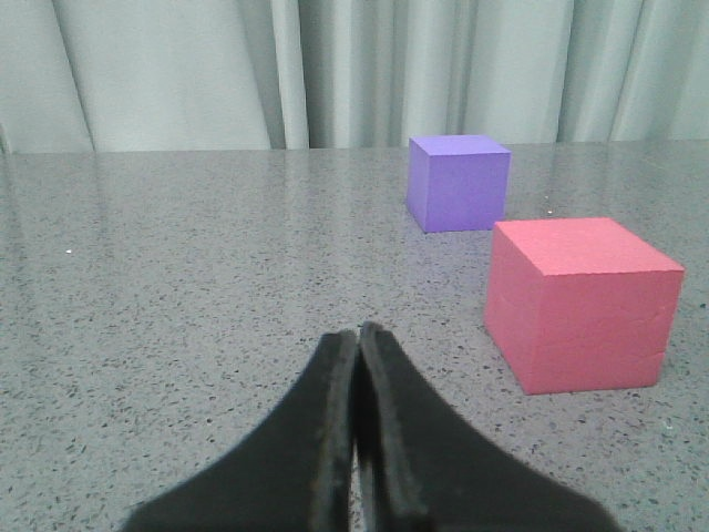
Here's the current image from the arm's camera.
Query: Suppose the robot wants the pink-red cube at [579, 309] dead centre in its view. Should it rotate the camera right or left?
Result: Right.
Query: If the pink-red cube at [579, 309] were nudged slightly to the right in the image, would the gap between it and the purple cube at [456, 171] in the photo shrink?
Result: No.
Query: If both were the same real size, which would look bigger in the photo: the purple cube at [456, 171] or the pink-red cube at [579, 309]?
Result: The pink-red cube.
